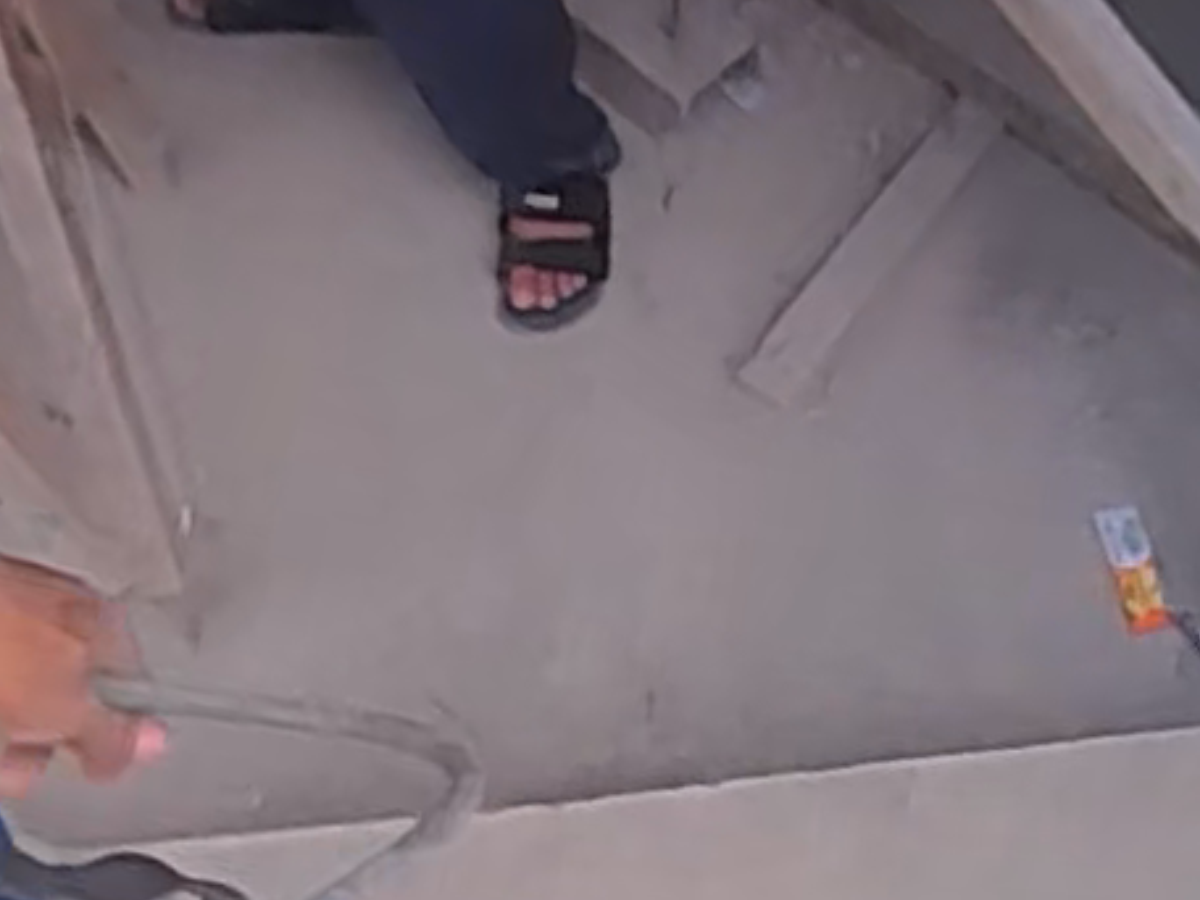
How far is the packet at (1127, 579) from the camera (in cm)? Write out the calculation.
Endpoints: (1113, 507), (1154, 636)
Physical size: about 13.6 cm
Size in the image = sqrt((1154 - 1113)^2 + (636 - 507)^2) = 135 px
Focal length: about 1800 px
Distance from the camera = focal length * physical size / size in the image = 1800 * 13.6 / 135 = 181.3 cm
